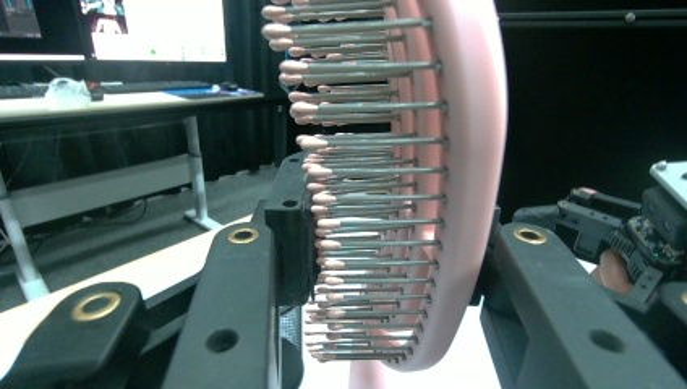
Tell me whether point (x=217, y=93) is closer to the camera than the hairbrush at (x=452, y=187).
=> No.
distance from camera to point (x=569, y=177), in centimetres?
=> 105.0
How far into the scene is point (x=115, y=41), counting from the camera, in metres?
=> 1.400
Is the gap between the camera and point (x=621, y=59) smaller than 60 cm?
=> No.
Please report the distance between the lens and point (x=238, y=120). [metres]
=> 2.391
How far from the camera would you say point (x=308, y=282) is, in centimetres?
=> 8.8
